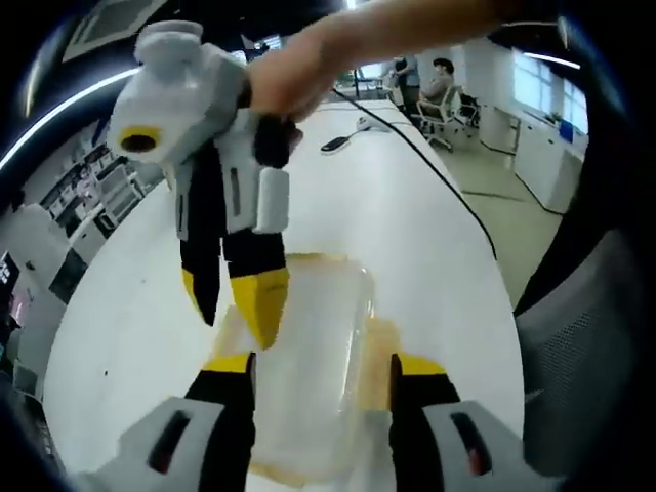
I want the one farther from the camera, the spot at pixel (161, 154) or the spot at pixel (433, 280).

My answer is the spot at pixel (433, 280).

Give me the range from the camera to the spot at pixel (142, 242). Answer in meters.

It's roughly 0.437 m from the lens.

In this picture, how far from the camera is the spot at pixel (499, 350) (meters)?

It's roughly 0.155 m from the lens.

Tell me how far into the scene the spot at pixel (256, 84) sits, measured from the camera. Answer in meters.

The depth is 0.093 m.

